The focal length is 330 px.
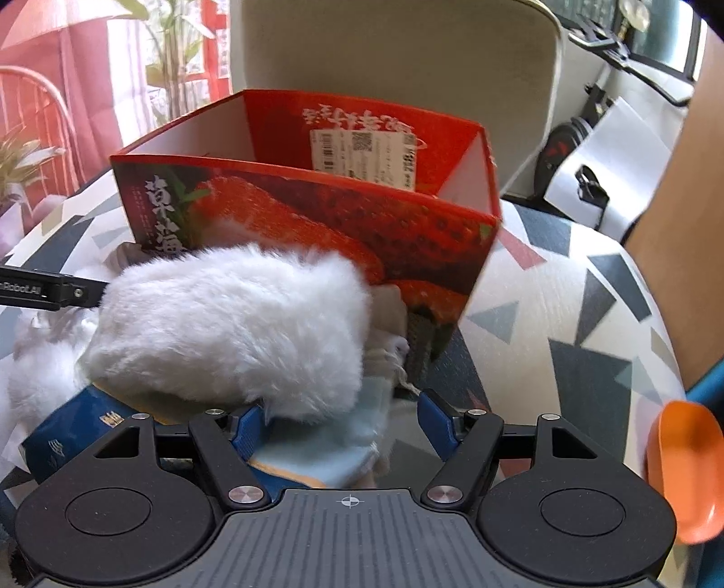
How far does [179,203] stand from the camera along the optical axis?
9.06 inches

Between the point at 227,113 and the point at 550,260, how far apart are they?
0.446 metres

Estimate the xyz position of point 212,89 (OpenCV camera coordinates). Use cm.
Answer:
(-34.5, -58.9, 68.1)

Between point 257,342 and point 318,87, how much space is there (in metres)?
0.411

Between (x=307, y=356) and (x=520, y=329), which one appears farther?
(x=520, y=329)

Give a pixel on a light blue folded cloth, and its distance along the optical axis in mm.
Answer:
(326, 448), 135 mm

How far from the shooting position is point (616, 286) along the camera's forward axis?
1.155 ft

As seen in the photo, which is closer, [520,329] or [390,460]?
[390,460]

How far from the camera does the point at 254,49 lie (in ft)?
1.161

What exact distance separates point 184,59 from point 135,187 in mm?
611

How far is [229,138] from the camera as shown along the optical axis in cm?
36.6

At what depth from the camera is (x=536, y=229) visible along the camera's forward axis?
0.418 metres

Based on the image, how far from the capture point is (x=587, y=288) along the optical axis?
0.343 metres

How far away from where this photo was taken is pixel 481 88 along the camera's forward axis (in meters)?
0.326

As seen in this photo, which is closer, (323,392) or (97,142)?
(323,392)

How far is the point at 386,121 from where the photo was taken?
0.344m

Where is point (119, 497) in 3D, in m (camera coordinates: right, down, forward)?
(-0.044, 0.035, 0.048)

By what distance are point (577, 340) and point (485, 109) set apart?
1.015 ft

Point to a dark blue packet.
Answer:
(67, 434)
